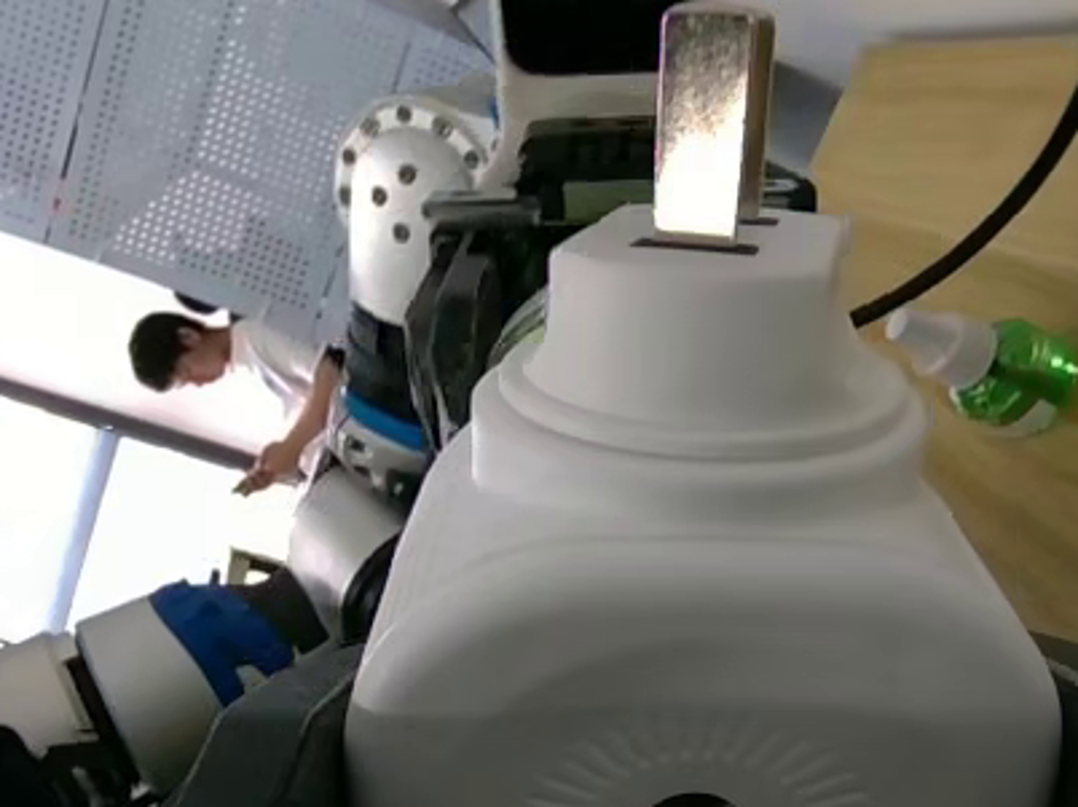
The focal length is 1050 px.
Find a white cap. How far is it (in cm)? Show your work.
Position in the image: (953, 349)
Opposite edges: (899, 344), (995, 356)
Size in the image = sqrt((995 - 899)^2 + (356 - 344)^2) = 97 px
Physical size ≈ 3.8 cm
Distance = focal length * physical size / size in the image = 1050 * 3.8 / 97 = 41.1 cm
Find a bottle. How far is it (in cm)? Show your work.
Position in the image: (1012, 371)
Opposite edges: (958, 407), (996, 322)
Size in the image = sqrt((996 - 958)^2 + (407 - 322)^2) = 93 px
Physical size ≈ 3.7 cm
Distance = focal length * physical size / size in the image = 1050 * 3.7 / 93 = 41.8 cm
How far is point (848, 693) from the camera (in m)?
0.076
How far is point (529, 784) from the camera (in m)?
0.080
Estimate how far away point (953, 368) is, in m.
0.414
